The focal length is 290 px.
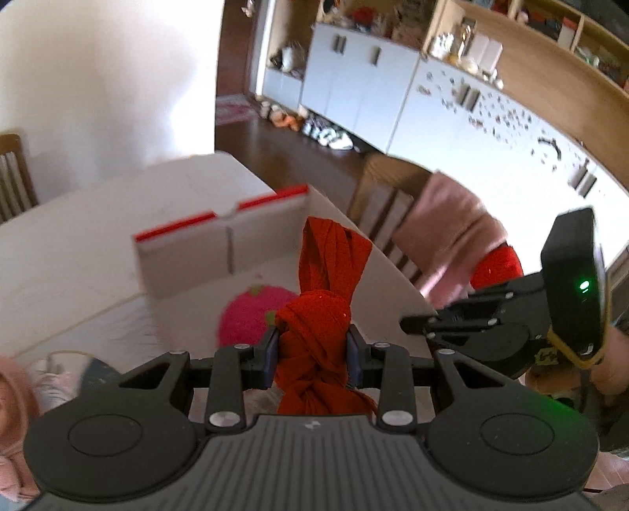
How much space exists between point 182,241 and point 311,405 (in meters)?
0.22

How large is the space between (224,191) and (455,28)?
6.421 ft

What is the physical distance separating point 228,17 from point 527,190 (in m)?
2.86

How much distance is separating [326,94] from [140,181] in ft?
6.86

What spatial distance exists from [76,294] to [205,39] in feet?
3.60

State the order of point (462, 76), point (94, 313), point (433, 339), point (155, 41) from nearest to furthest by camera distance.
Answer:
point (433, 339) < point (94, 313) < point (155, 41) < point (462, 76)

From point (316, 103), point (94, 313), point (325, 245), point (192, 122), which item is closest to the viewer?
point (325, 245)

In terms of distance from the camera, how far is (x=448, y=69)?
1.32 m

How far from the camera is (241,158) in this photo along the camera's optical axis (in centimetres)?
193.1

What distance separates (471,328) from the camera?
0.601ft

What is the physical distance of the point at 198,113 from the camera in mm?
1111

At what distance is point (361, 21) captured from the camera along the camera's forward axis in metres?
1.77

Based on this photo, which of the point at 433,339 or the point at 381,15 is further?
the point at 381,15

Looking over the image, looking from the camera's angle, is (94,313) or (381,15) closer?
(94,313)

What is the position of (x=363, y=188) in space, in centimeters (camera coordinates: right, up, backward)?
(12.8, 17.9, -69.8)

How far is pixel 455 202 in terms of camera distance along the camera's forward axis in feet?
1.89

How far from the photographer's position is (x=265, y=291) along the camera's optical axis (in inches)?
10.82

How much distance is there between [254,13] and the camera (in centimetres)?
208.6

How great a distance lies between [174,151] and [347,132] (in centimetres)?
146.9

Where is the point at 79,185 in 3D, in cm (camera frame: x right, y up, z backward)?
(-96.2, 31.7, -91.1)

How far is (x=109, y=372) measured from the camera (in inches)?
9.68

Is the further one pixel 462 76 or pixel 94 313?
pixel 462 76

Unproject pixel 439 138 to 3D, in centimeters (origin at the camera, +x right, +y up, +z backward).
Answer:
(79.4, 76.5, -158.7)
